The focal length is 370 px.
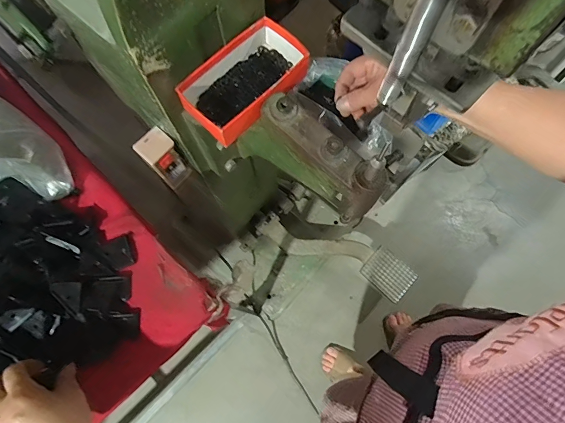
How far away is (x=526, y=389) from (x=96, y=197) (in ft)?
1.722

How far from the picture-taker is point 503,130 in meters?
0.386

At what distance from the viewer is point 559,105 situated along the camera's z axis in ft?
1.149

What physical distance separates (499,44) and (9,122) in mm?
585

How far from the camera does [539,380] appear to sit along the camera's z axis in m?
0.229

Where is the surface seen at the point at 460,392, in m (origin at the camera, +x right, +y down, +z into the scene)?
(0.127, 0.129, 0.262)

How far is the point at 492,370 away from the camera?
255 mm

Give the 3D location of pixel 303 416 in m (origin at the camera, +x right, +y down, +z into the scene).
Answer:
(0.069, 0.672, 1.213)

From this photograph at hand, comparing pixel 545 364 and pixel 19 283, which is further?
pixel 19 283

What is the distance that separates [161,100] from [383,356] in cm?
47.7

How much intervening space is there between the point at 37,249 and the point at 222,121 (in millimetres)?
284

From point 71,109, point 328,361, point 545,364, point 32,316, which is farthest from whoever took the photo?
point 71,109

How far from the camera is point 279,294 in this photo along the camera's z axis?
1237 millimetres

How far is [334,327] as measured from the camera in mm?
1275

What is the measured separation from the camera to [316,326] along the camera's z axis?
1275 millimetres

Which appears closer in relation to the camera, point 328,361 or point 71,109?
point 328,361

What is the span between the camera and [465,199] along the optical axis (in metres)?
1.411

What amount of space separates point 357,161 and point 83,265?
0.373 metres

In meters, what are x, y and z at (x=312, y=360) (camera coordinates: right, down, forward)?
(0.102, 0.504, 1.249)

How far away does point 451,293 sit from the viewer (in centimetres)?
127.9

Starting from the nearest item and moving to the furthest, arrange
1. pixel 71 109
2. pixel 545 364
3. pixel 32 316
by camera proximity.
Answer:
1. pixel 545 364
2. pixel 32 316
3. pixel 71 109

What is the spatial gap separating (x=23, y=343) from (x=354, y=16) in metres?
0.505

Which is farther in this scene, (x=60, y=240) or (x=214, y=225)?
(x=214, y=225)
